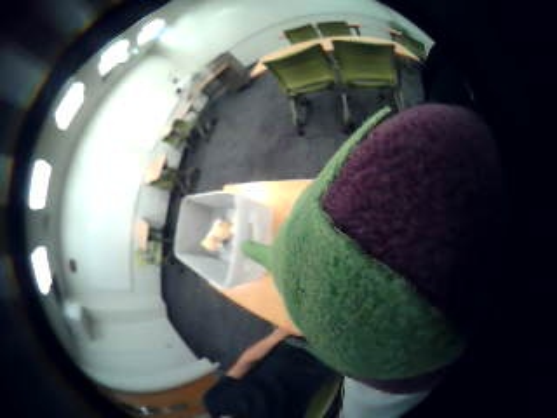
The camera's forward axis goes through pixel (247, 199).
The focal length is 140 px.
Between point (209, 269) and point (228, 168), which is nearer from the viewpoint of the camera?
point (209, 269)

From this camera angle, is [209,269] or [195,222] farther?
[195,222]

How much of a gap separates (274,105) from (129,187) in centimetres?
304.0

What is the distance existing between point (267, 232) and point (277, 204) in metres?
0.098

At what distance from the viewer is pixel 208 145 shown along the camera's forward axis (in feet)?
8.240

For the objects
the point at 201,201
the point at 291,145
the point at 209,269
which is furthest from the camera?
the point at 291,145

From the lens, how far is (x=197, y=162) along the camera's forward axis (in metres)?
2.553

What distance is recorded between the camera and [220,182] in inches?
77.02

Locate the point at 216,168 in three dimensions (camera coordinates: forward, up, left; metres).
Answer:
(2.107, 0.517, 0.495)

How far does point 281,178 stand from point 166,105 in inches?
136.49

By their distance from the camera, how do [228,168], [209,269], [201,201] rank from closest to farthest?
[209,269], [201,201], [228,168]

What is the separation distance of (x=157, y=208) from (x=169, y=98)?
2.835m

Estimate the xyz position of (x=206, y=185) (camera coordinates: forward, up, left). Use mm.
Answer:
(2155, 242, 677)

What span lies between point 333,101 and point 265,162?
1104 millimetres

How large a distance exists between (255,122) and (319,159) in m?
1.184

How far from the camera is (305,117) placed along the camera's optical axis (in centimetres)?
132.9

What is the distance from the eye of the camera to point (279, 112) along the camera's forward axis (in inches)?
63.11

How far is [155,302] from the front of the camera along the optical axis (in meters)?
2.277

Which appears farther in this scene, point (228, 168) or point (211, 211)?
point (228, 168)

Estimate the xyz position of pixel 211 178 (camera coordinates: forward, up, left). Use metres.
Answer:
(2.117, 0.350, 0.580)

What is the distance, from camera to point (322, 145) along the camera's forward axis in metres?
1.146

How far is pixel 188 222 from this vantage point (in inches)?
21.18

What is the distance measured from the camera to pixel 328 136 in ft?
3.692
